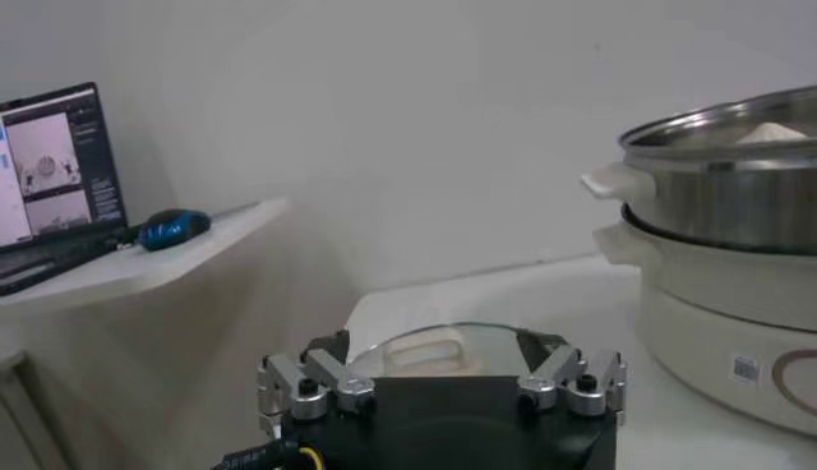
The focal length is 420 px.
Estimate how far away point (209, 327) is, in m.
0.863
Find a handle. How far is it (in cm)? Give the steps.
Position in the image: (617, 181)
Opposite edges: (582, 181), (654, 181)
Span in pixels = 654 − 582 = 72 px
Actual span ≈ 6.3 cm
Distance = focal length × actual span / span in pixels = 420 × 6.3 / 72 = 36.8 cm
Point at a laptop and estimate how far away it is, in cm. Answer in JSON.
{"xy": [64, 222], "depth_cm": 72.7}
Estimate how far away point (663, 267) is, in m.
0.352
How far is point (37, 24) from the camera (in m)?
0.738
